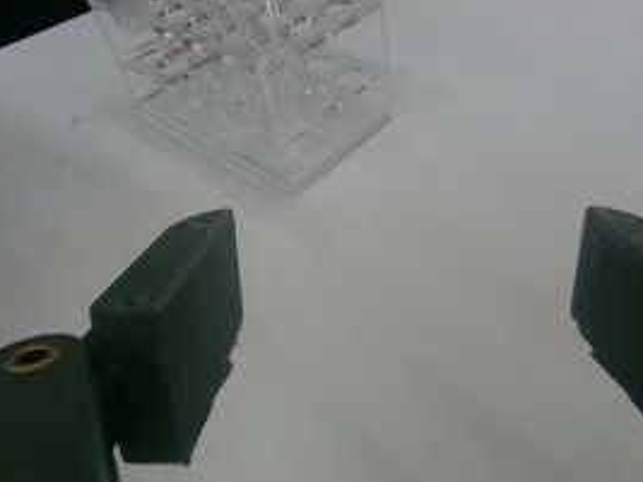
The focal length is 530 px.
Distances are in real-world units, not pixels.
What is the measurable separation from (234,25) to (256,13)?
1.4cm

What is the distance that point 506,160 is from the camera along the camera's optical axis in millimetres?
268

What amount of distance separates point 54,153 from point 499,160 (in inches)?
10.44

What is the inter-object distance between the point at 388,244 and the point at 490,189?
0.06 meters

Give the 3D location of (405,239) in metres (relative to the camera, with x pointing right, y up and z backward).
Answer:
(0.040, 0.001, -0.243)

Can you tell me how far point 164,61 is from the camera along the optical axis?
29.9 cm

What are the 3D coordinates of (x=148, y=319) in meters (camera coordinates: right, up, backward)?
(-0.022, -0.010, -0.071)

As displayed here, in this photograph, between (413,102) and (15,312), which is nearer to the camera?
(15,312)

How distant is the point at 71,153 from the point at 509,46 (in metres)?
0.29

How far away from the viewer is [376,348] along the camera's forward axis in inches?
8.14

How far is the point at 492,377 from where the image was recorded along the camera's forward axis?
0.19m

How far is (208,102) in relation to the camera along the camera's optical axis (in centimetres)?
29.0

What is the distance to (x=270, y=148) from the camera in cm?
27.9

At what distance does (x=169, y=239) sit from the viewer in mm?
91

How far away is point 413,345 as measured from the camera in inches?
8.05

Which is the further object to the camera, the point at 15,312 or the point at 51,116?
the point at 51,116

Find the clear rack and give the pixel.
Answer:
(258,78)

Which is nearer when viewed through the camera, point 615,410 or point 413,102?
point 615,410
